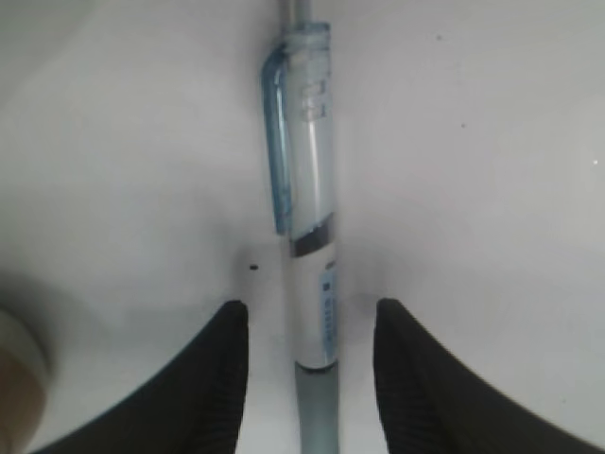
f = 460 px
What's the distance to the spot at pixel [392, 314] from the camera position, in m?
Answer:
0.108m
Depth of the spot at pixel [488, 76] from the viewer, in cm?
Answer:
10.8cm
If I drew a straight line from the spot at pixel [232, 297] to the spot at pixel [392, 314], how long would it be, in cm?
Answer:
4.4cm
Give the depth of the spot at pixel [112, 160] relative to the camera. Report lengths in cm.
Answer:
11.4cm
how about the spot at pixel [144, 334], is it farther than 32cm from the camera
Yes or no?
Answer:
no
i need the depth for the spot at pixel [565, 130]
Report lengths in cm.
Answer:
11.2cm
